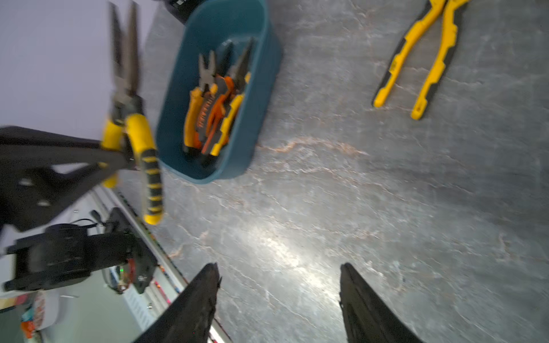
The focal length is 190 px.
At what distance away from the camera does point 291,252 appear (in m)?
0.251

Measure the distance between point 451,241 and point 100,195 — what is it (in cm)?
70.1

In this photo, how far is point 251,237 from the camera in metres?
0.281

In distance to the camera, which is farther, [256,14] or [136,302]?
[136,302]

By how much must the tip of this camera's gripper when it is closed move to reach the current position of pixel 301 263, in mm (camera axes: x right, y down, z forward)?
(32, 63, 147)

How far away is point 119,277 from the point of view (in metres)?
0.388

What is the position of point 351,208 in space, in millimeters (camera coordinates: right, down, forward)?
(89, 45, 224)

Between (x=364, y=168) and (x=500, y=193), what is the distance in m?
0.112

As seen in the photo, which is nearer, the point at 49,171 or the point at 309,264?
the point at 49,171

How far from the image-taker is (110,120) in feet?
0.560

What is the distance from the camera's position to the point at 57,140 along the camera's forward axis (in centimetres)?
16.0

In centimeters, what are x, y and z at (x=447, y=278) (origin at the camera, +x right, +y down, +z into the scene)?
(16.1, 9.8, 18.0)

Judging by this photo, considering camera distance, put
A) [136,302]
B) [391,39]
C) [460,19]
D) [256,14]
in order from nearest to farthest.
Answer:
[460,19]
[391,39]
[256,14]
[136,302]

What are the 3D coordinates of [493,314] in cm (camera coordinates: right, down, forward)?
(18.6, 11.8, 16.4)

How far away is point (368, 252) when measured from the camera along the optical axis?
21.1cm

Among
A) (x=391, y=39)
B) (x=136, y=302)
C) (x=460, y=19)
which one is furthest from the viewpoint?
(x=136, y=302)

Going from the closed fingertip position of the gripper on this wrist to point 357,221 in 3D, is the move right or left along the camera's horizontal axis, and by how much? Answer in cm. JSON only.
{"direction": "right", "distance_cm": 9.3}

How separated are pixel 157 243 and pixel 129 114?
30.5 centimetres

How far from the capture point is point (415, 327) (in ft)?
0.610

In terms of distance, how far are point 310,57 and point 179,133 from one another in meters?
0.233

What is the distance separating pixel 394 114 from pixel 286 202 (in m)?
0.162

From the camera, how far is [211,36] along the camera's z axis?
0.322 m

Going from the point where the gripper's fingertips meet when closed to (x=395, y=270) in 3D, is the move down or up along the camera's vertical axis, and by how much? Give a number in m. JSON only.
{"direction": "down", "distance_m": 0.049}

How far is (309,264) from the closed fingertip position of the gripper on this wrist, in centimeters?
16.2

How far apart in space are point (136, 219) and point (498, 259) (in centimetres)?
55.3

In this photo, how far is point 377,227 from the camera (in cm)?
21.0

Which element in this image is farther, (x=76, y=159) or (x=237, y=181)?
(x=237, y=181)
